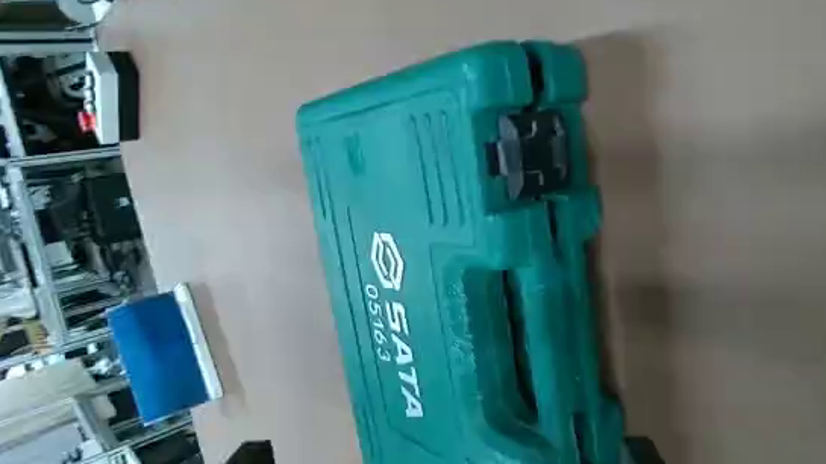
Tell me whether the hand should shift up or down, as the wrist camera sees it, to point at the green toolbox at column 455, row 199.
up

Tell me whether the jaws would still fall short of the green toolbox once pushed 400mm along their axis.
No

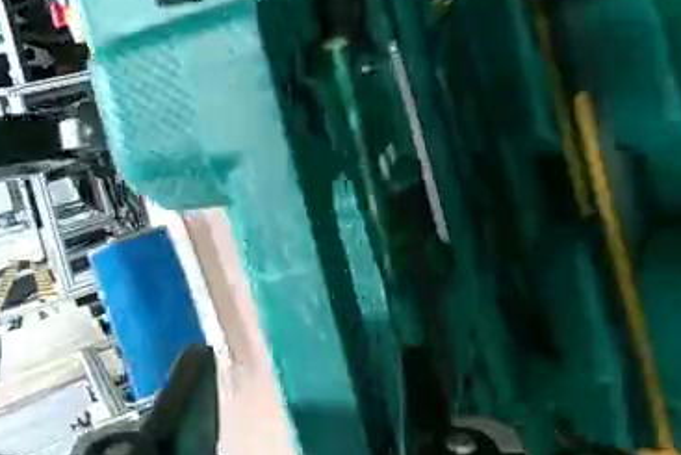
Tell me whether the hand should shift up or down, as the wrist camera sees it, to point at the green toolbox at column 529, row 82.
up

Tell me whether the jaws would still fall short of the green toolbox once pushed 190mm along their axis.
No

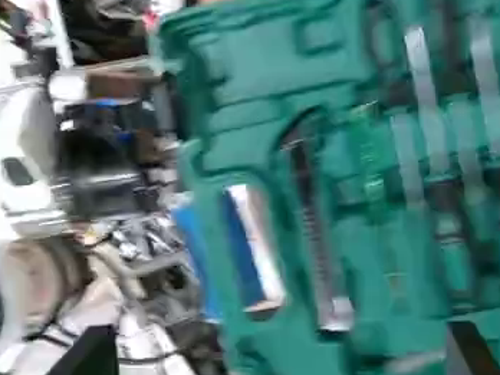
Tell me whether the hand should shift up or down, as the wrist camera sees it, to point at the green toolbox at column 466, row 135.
up

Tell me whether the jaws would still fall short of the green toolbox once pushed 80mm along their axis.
Yes

